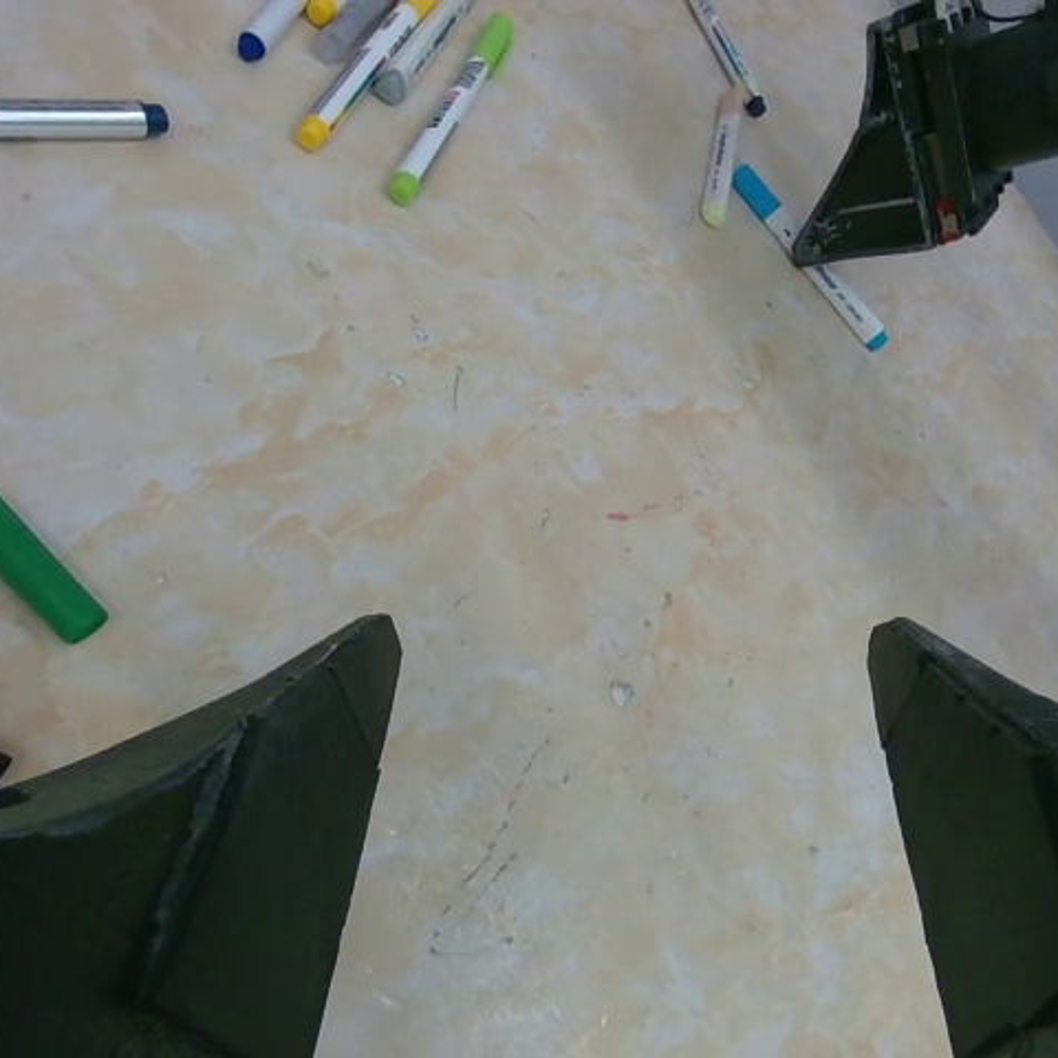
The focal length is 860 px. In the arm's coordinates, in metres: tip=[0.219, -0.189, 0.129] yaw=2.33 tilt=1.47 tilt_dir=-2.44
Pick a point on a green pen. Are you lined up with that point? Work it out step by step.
Green pen: pixel (494, 45)
Spot straight below the gripper: (423, 805)
Offset right in the picture ≈ -0.024 m (as if seen from straight overhead; perspective puts the point's pixel right of the landing spot)
Offset up in the picture ≈ 0.330 m
Picture right, in the arm's axes = (cos(yaw), sin(yaw)) = (cos(2.33), sin(2.33)) = (-0.688, 0.725)
Picture up, in the arm's axes = (-sin(yaw), cos(yaw)) = (-0.725, -0.688)
Move = offset right × picture right + offset up × picture up = -0.024 × (-0.688, 0.725) + 0.330 × (-0.725, -0.688) = (-0.223, -0.244) m
New position = tip + move = (0.219, -0.189) + (-0.223, -0.244) = (-0.004, -0.433) m
Length of the move = √((-0.223)² + (-0.244)²) = 0.331 m
Lined up (within 0.02 m)? 0.331 ≥ 0.02, so no
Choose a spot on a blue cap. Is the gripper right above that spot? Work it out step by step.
Blue cap: pixel (748, 186)
Spot straight below the gripper: (423, 805)
Offset right in the picture ≈ 0.125 m
Offset up in the picture ≈ 0.344 m
Picture right, in the arm's axes = (cos(yaw), sin(yaw)) = (cos(2.33), sin(2.33)) = (-0.688, 0.725)
Picture up, in the arm's axes = (-sin(yaw), cos(yaw)) = (-0.725, -0.688)
Move = offset right × picture right + offset up × picture up = 0.125 × (-0.688, 0.725) + 0.344 × (-0.725, -0.688) = (-0.335, -0.146) m
New position = tip + move = (0.219, -0.189) + (-0.335, -0.146) = (-0.116, -0.335) m
Length of the move = √((-0.335)² + (-0.146)²) = 0.365 m
Lined up (within 0.02 m)? 0.365 ≥ 0.02, so no
